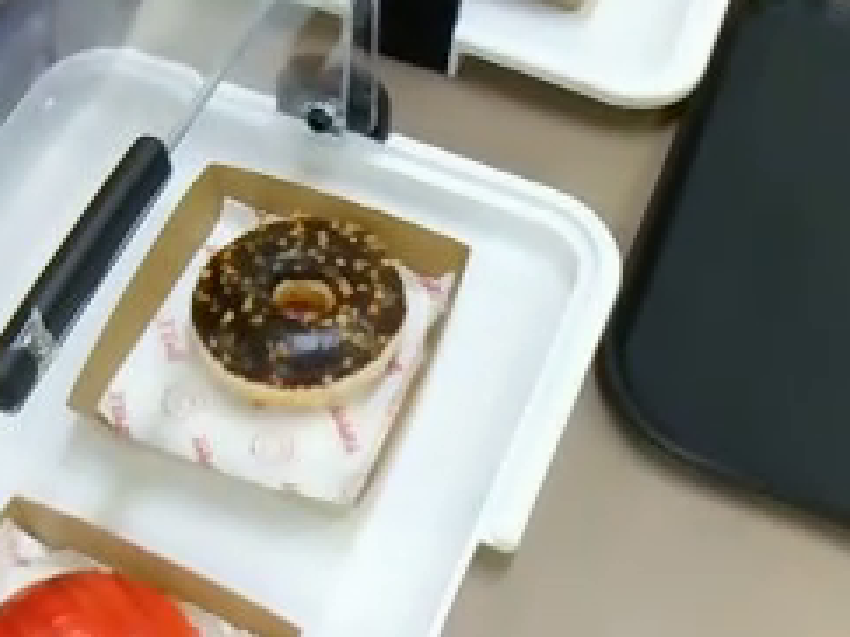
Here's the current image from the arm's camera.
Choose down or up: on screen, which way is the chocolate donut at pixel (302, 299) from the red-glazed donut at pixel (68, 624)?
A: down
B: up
B
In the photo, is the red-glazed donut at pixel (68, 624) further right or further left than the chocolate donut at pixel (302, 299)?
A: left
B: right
A
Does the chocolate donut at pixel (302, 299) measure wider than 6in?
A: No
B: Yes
A
